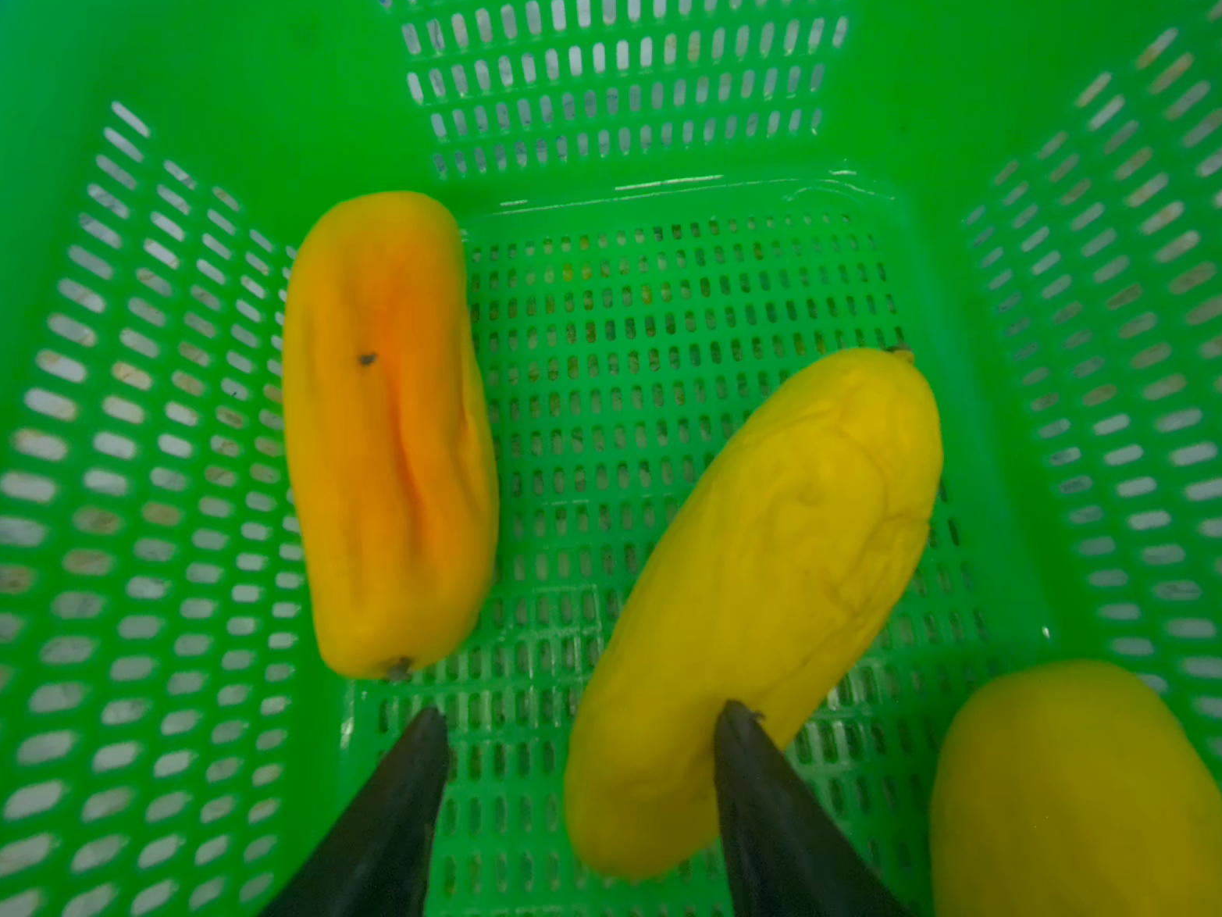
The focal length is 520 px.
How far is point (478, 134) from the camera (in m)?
0.175
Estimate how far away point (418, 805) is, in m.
0.073
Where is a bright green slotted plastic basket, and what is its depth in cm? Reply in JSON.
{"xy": [30, 223], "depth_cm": 9.7}
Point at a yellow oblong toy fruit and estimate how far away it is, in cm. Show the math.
Position in the image: (760, 597)
Edges: (587, 863), (914, 367)
Span in pixels = sqrt((914 - 587)^2 + (863 - 367)^2) = 594 px
Physical span ≈ 12.2 cm
Depth = focal length * physical span / span in pixels = 520 * 12.2 / 594 = 10.7 cm
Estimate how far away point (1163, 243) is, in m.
0.115
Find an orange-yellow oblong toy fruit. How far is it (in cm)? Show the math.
Position in the image: (386, 433)
Edges: (351, 199), (422, 667)
Span in pixels = sqrt((422 - 351)^2 + (667 - 199)^2) = 473 px
Physical span ≈ 11.9 cm
Depth = focal length * physical span / span in pixels = 520 * 11.9 / 473 = 13.1 cm
